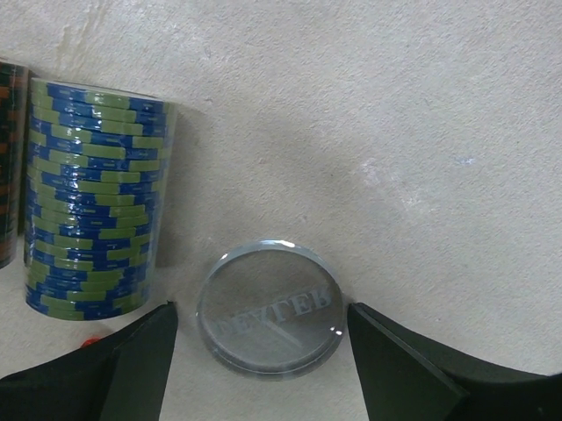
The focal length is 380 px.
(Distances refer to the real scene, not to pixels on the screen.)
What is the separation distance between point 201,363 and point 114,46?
0.415ft

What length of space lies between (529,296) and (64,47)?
0.644ft

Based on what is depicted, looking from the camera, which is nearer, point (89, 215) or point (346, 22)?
point (89, 215)

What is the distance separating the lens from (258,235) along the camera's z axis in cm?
14.4

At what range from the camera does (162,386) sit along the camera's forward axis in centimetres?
11.9

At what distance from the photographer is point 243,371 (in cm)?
15.9

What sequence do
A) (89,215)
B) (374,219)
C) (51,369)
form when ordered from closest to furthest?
(51,369) < (89,215) < (374,219)

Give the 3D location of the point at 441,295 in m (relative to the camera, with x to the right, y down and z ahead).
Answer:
(0.064, 0.034, 0.153)

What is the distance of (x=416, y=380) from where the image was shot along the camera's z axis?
0.267 ft

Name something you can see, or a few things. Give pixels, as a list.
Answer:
- clear disc (271, 307)

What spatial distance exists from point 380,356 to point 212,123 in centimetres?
9.2

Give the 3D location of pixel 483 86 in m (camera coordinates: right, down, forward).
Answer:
(0.069, -0.043, 0.133)

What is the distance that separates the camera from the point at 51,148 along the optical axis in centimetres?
9.6

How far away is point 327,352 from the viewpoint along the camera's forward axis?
0.518ft

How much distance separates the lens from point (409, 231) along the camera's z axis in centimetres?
14.6

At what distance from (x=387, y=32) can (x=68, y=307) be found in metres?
0.132

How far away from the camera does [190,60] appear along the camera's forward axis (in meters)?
0.128

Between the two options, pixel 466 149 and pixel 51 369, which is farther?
pixel 466 149
